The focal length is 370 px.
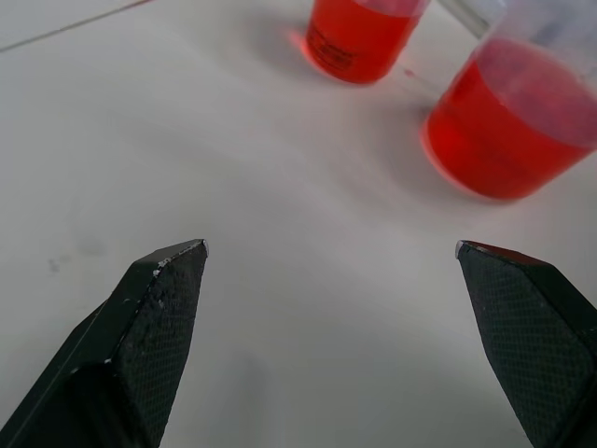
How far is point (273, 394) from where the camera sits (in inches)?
4.55

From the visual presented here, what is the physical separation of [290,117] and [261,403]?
0.514 ft

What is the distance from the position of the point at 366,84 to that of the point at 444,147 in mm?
69

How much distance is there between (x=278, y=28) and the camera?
248 millimetres

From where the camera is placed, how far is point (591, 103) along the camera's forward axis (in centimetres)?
16.5

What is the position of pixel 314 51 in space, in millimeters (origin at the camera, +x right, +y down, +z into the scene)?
(11, -115, 236)

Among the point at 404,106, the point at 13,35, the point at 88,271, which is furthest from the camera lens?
the point at 404,106

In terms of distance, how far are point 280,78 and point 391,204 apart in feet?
0.340

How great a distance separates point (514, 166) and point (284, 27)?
0.172 meters

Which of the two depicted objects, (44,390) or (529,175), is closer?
(44,390)

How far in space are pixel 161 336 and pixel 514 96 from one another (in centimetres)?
19.1

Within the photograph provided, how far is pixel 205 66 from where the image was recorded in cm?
21.4

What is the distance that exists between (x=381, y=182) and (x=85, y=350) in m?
0.179

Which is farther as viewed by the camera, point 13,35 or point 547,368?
point 13,35

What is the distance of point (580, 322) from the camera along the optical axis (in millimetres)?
61

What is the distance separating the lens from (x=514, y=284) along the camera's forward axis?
76mm

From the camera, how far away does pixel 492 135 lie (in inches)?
7.59

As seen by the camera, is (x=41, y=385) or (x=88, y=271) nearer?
(x=41, y=385)

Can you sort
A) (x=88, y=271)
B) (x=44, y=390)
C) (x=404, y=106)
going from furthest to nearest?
(x=404, y=106) > (x=88, y=271) > (x=44, y=390)

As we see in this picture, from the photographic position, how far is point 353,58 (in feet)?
0.734

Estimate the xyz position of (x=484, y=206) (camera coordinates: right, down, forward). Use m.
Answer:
(0.116, -0.014, 0.226)

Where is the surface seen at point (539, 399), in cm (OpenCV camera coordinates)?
(4.4, 3.1, 6.7)

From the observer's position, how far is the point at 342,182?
0.659 feet
